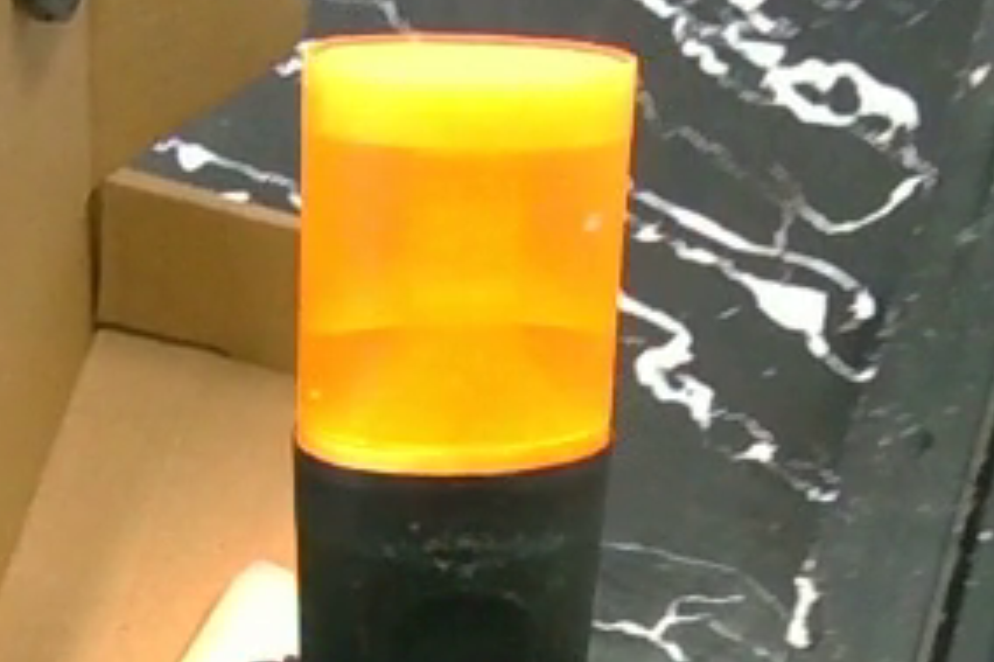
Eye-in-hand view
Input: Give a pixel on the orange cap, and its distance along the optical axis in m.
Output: column 463, row 267, 0.117m
